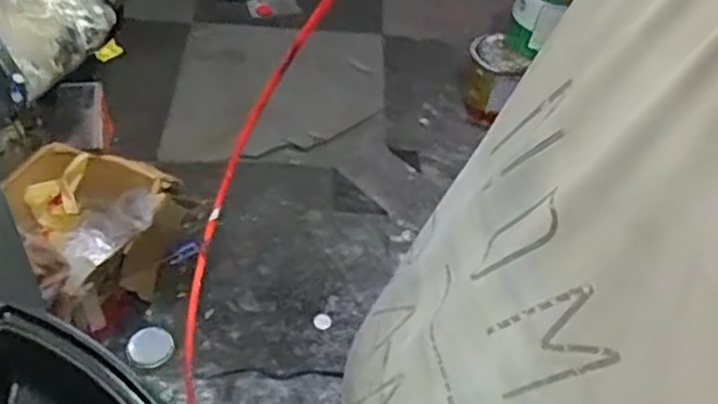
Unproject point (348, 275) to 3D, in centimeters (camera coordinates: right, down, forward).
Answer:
(-2.6, 17.9, 175.9)

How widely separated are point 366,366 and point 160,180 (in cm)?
134.4

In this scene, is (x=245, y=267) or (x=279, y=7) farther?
(x=279, y=7)

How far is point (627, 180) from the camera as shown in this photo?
24.6 centimetres

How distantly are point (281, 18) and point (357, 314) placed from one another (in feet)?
4.240

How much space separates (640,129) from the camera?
0.241 metres

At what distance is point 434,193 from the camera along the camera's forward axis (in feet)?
6.544

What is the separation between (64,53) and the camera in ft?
0.822

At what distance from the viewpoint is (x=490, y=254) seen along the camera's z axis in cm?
32.0

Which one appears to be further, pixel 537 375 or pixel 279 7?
pixel 279 7

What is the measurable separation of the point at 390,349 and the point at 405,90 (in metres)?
1.918

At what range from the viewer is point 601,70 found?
27.2cm

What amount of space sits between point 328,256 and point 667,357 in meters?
1.559

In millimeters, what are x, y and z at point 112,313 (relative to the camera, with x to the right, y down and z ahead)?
(-538, 244, 1577)

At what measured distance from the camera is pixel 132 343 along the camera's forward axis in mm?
1544

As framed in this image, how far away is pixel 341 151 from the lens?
2.053m

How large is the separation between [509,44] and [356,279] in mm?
825

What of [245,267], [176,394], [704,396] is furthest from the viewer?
[245,267]

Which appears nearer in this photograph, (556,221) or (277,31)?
(556,221)

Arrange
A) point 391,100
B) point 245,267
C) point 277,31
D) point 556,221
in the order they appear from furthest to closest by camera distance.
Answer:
point 277,31, point 391,100, point 245,267, point 556,221

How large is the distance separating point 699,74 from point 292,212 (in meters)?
1.643

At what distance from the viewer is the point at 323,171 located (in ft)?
6.341

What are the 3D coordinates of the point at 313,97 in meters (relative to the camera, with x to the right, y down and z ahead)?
(-0.130, -0.300, 2.079)
